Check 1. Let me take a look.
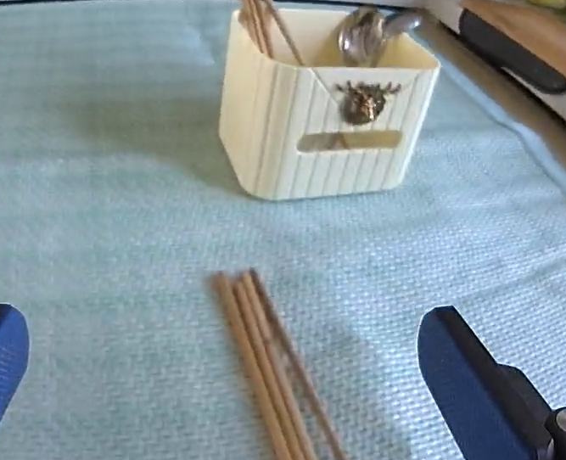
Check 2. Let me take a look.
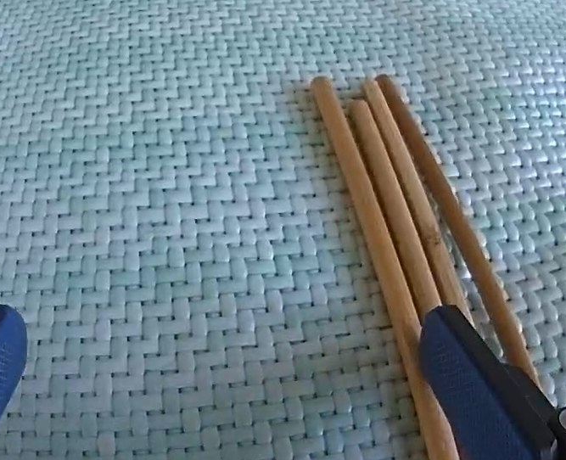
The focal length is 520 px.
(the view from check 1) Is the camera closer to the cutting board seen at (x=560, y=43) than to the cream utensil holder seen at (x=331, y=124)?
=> no
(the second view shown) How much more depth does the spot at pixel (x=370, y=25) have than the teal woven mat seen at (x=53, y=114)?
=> Roughly 0.036 m.
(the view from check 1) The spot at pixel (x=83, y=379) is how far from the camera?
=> Depth: 0.286 m.
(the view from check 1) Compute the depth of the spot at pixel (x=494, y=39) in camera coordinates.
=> Estimated at 0.741 m.
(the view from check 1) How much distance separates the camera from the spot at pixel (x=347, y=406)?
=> Roughly 0.306 m from the viewpoint.
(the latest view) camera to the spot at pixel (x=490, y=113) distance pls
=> Around 0.171 m.
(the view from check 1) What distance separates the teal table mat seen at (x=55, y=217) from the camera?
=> 0.378 m, roughly.
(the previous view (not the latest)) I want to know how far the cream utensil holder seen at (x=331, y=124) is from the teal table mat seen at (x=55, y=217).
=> They're about 0.226 m apart.
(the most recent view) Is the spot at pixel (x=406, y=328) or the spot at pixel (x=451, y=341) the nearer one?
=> Should be the spot at pixel (x=451, y=341).
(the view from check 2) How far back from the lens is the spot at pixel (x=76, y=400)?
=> The depth is 0.113 m.
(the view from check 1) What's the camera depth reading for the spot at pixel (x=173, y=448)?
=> Close to 0.267 m.
